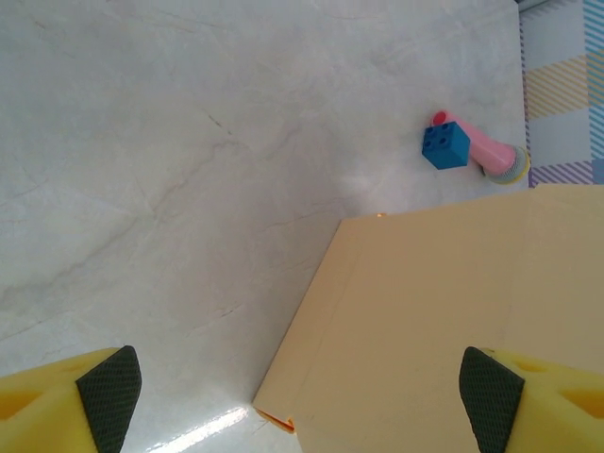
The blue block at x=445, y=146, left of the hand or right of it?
My answer: right.
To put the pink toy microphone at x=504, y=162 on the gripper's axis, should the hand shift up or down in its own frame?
Go down.
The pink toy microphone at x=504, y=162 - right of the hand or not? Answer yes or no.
yes
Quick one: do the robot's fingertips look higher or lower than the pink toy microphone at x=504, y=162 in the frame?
In the frame, the robot's fingertips appear lower than the pink toy microphone at x=504, y=162.
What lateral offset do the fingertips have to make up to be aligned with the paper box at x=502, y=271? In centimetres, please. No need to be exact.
That's 9 cm to the right.
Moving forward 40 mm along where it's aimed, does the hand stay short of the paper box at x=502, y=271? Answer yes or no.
yes
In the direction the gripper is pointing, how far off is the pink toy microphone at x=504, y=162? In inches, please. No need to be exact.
About 14 in, forward only.
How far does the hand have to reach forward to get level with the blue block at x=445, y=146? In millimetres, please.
Approximately 292 mm.
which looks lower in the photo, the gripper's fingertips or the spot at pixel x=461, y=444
The spot at pixel x=461, y=444 is lower in the photo.
